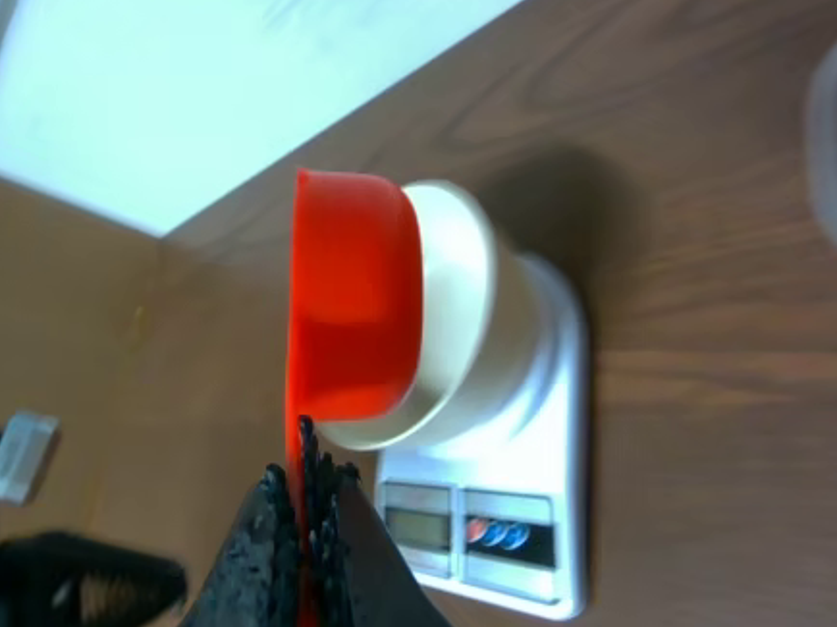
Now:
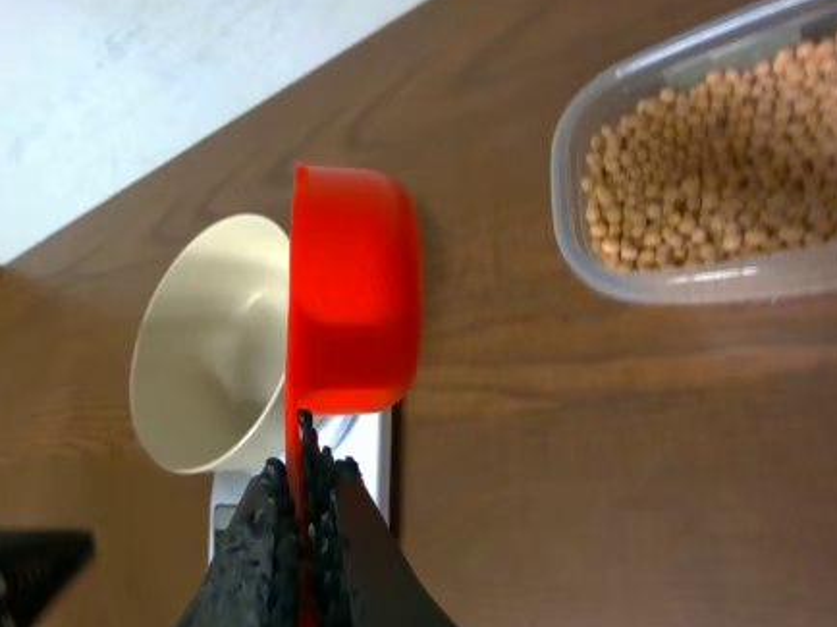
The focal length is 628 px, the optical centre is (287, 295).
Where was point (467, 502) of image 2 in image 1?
[675, 500]
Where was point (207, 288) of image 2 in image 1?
hidden
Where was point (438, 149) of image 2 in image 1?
[637, 106]
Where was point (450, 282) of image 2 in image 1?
[652, 255]
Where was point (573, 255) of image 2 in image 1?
[836, 224]
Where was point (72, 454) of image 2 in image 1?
[233, 419]
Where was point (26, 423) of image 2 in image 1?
[188, 388]
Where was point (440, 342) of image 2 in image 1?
[640, 322]
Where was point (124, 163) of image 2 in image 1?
[279, 134]
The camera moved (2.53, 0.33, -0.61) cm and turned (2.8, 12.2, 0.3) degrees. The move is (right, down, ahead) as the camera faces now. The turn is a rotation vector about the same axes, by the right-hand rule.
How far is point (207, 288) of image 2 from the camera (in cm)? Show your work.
Match in image 1: hidden, so can't triangulate
Depth by eye ≈ 45.8 cm
